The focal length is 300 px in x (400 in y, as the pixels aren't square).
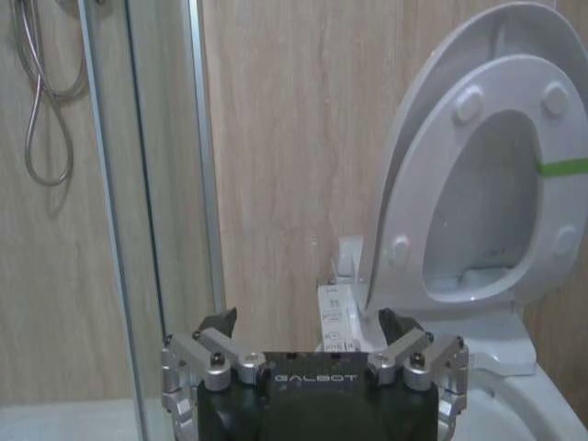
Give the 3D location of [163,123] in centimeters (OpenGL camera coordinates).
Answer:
(-30.4, 17.2, -68.8)

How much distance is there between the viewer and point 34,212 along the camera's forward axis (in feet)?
3.126

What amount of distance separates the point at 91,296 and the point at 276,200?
668 mm

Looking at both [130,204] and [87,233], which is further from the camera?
[87,233]

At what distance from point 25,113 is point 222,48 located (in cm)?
62.5

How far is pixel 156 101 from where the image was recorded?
0.644 metres

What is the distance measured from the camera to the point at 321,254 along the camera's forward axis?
0.991 meters

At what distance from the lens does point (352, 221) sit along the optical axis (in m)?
0.990

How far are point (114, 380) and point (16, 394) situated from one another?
34.2 cm

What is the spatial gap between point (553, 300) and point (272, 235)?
0.916 meters

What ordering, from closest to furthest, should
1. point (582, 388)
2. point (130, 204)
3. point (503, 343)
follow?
1. point (130, 204)
2. point (503, 343)
3. point (582, 388)

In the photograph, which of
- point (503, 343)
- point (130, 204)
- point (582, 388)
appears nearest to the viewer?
point (130, 204)

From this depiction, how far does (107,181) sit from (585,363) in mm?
1227

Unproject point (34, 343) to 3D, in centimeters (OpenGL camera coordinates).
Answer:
(-89.3, -31.2, -101.2)

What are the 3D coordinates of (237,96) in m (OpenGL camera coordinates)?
(-0.180, 0.292, -0.923)

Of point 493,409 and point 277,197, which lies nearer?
point 493,409

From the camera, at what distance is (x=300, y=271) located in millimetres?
990

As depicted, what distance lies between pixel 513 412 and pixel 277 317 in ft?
2.126

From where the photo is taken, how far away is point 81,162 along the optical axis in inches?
36.76

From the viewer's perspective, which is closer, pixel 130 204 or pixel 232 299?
pixel 130 204

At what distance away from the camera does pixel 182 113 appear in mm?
820

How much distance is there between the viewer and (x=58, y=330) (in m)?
1.008

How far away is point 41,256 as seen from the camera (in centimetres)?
97.3
